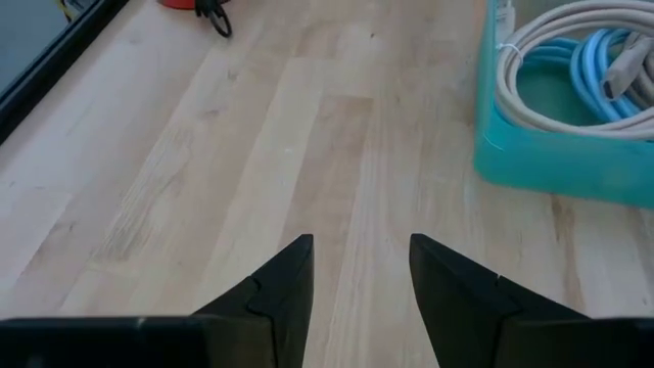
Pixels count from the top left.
Q: Is the teal bin at (572, 153) sitting left or right of the fingertips?
A: right
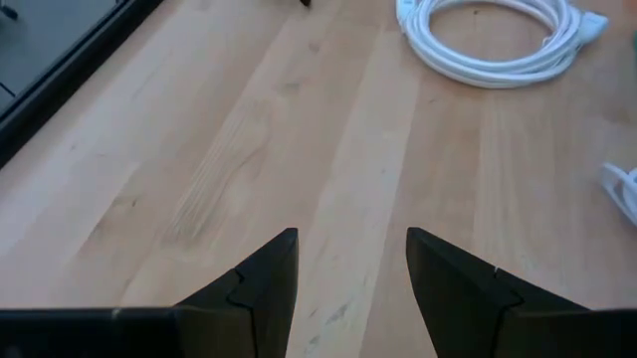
Q: Is the white coil at (494, 40) sitting left or right of the fingertips?
A: right
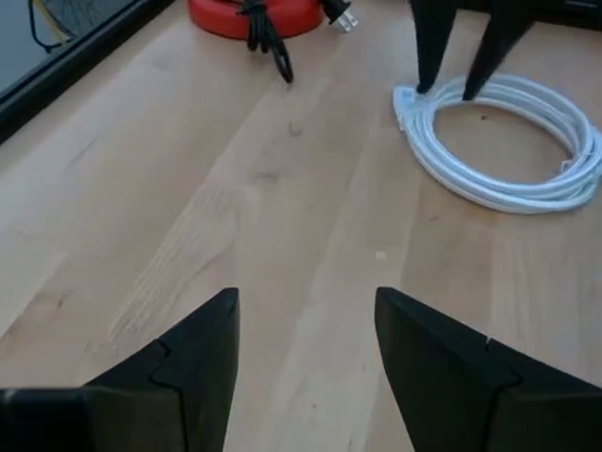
Q: Is the coil at (509, 142) sitting left or right of the fingertips?
A: right
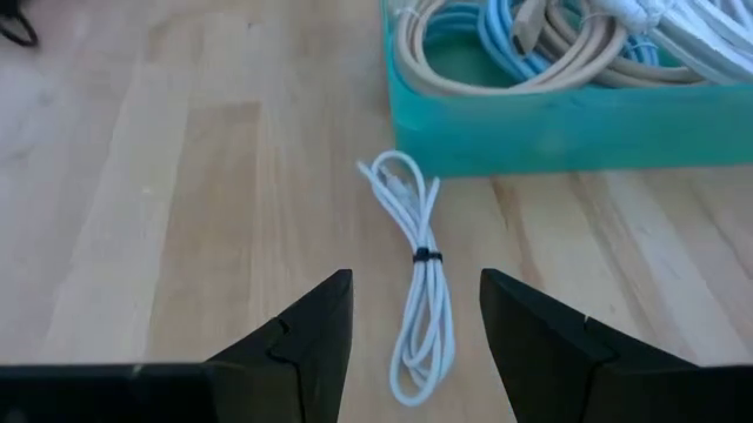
Q: Is the teal tray at (565, 123) sitting left or right of the fingertips?
A: right
